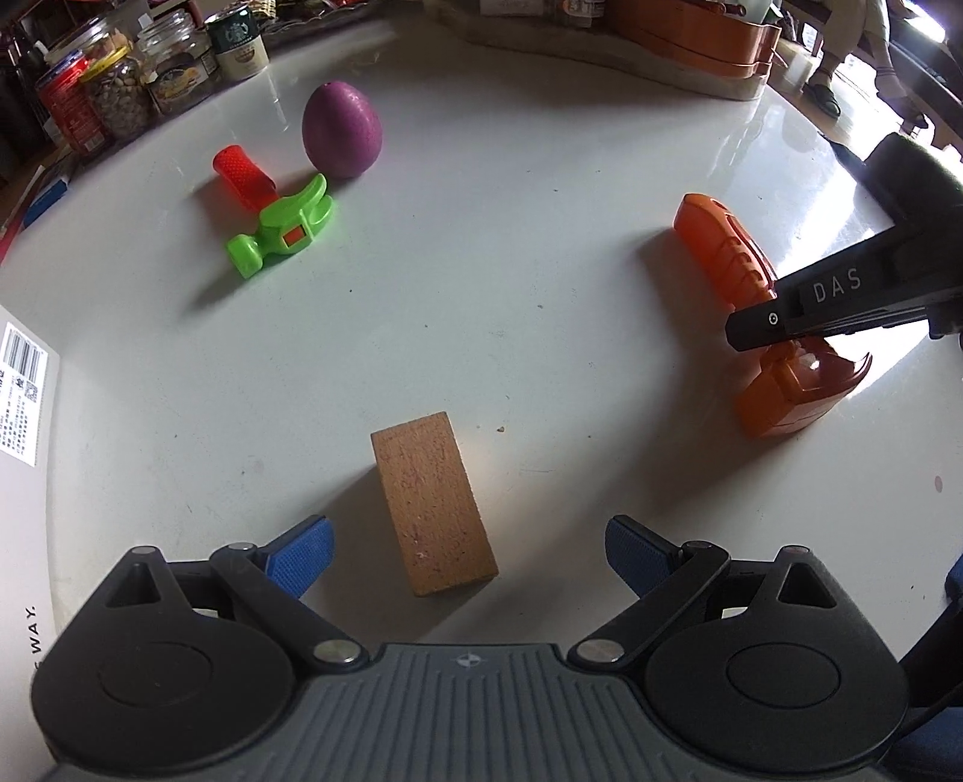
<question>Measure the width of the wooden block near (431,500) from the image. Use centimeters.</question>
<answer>2.8 cm</answer>
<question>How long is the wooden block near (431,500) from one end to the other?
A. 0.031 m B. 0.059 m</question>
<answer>B</answer>
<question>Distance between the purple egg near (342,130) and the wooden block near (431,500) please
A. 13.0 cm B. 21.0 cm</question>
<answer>B</answer>
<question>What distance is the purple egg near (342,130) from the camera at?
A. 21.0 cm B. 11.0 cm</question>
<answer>A</answer>
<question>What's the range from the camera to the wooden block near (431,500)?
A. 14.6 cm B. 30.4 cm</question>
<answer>A</answer>
